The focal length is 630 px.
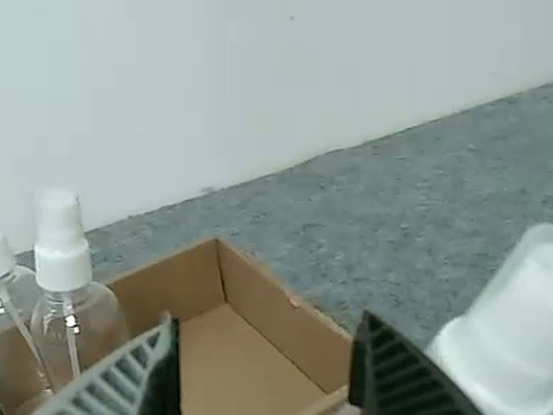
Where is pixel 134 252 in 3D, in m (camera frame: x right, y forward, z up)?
(-0.129, 0.568, -0.041)

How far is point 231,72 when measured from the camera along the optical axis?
61.5 cm

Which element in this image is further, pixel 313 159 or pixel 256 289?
pixel 313 159

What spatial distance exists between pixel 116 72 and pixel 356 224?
256 millimetres

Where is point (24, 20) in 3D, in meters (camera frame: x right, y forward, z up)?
(-0.202, 0.507, 0.150)

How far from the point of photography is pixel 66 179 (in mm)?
586

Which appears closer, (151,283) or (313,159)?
(151,283)

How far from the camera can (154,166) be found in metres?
0.621

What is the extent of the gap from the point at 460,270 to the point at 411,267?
0.039m

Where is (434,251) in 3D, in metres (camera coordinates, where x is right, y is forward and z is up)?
(0.133, 0.544, -0.037)

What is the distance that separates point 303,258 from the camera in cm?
55.0

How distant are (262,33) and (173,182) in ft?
0.552

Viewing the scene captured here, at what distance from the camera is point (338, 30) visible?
64.5 centimetres

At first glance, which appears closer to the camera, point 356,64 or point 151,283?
point 151,283

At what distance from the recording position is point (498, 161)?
64.2 centimetres

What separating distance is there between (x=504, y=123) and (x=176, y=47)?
364mm

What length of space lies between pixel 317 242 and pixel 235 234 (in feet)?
0.254

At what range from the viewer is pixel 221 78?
61.2cm

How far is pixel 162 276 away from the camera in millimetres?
458

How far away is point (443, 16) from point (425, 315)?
1.172 feet

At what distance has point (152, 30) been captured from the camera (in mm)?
561
